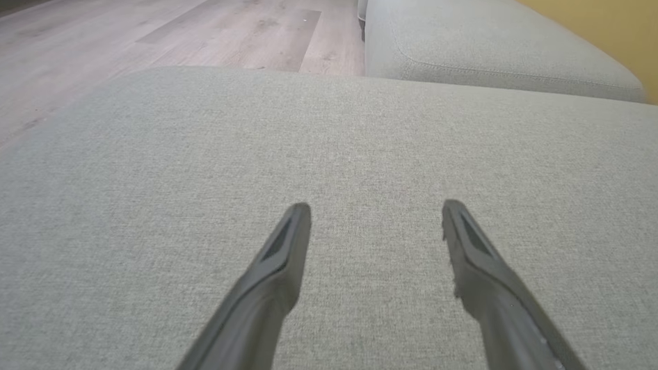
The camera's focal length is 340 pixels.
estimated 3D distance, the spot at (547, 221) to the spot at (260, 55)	60.0in.
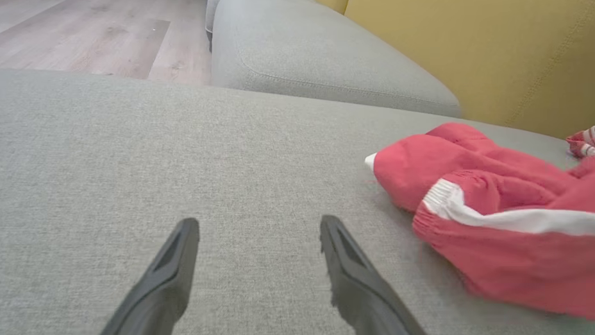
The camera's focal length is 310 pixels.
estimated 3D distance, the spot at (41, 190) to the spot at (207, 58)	65.6in.
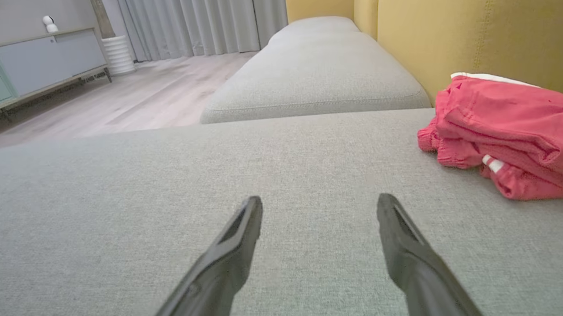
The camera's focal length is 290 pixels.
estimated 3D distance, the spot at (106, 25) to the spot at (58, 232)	149.2in.
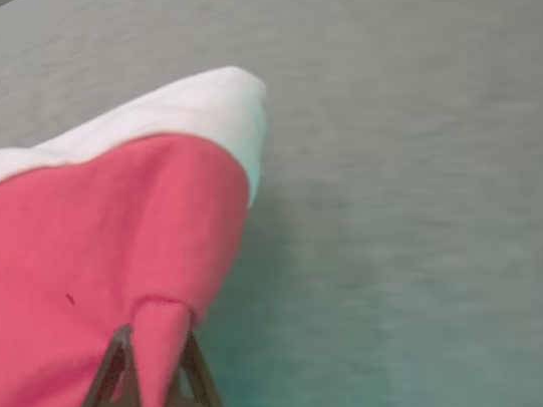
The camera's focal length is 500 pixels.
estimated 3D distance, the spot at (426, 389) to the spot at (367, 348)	0.6in.
